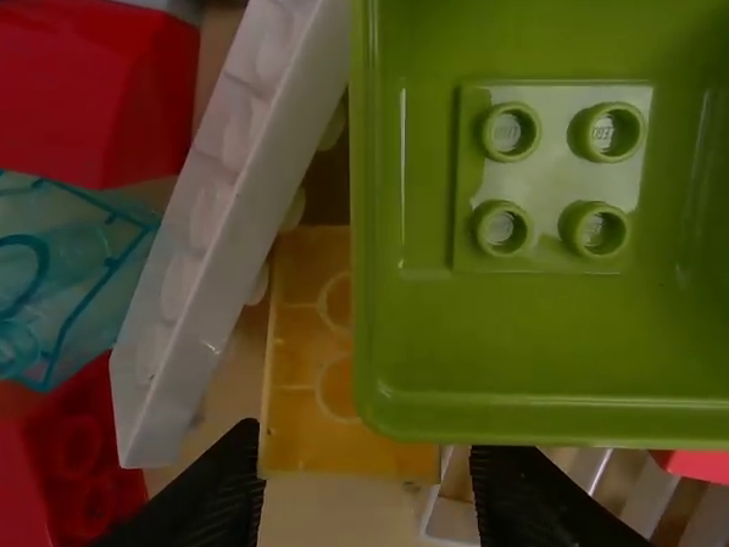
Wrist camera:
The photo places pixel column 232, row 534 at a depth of 8 cm.
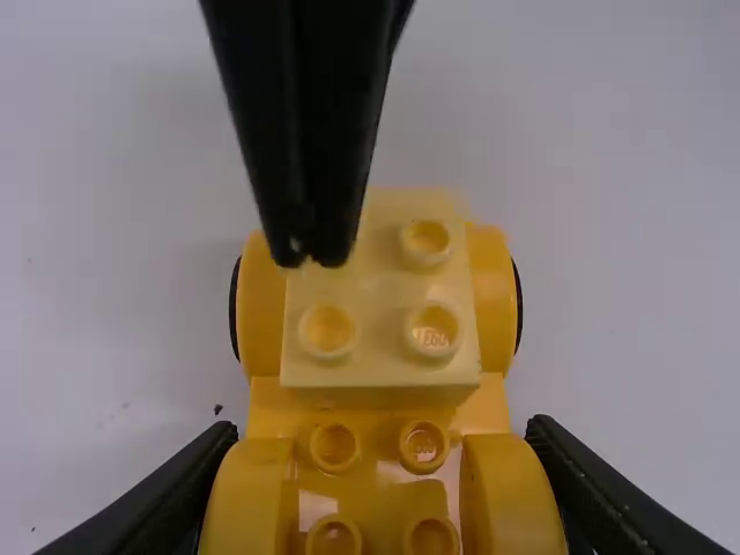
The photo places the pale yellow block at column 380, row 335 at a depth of 7 cm.
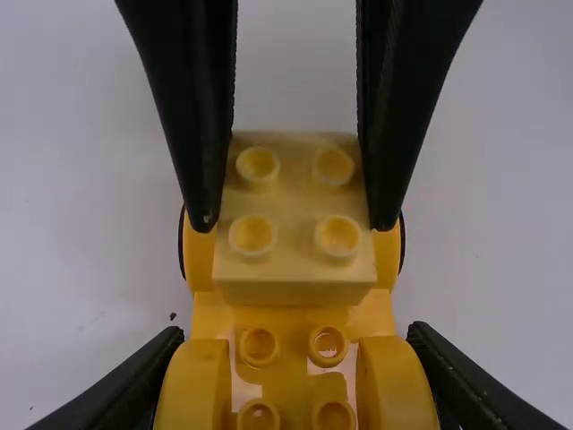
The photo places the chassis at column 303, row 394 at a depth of 8 cm.
